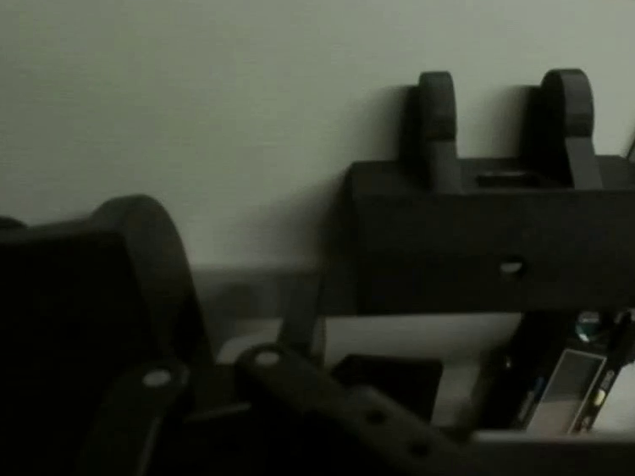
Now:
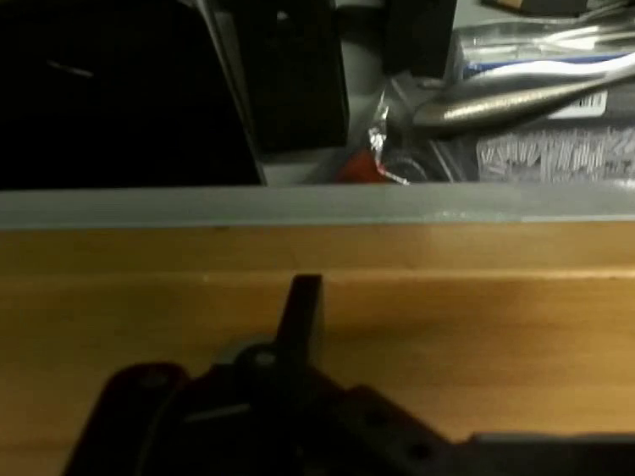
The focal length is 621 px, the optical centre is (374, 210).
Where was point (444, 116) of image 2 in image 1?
out of view
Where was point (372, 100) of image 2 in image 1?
out of view
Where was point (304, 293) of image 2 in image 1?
on the gripper
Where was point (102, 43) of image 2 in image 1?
out of view
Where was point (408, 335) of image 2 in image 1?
out of view
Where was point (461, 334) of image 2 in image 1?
out of view
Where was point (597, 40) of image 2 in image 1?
out of view
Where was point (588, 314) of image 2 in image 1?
out of view
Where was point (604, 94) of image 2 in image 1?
out of view
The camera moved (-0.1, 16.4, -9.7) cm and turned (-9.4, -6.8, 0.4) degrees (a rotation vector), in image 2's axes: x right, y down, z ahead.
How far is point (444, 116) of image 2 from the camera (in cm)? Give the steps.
In image 1: out of view, so can't triangulate
Estimated depth ≈ 30.1 cm
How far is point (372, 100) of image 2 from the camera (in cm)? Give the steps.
In image 1: out of view, so can't triangulate
Estimated depth ≈ 32.0 cm
